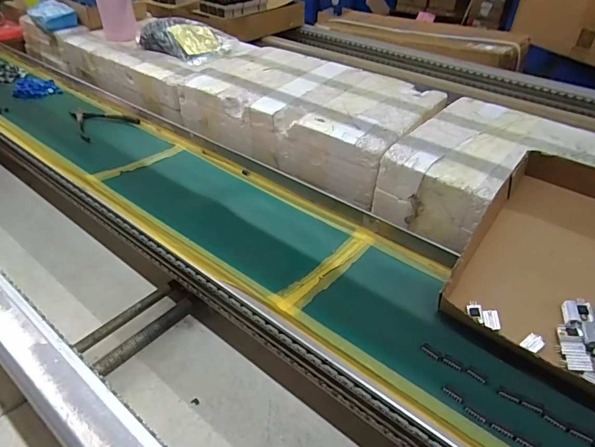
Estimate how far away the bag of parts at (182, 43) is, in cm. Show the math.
Edges: (141, 25), (229, 50)
True span ≈ 21.9 cm
Span in the image = √((229 − 141)² + (50 − 25)²) = 91 px
Focal length ≈ 410 px
Depth = focal length × true span ÷ span in the image = 410 × 21.9 ÷ 91 = 98.7 cm
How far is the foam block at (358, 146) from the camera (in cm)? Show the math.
Edges: (388, 76), (323, 190)
True span ≈ 24.5 cm
Span in the image = √((388 − 323)² + (190 − 76)²) = 131 px
Depth = focal length × true span ÷ span in the image = 410 × 24.5 ÷ 131 = 76.7 cm
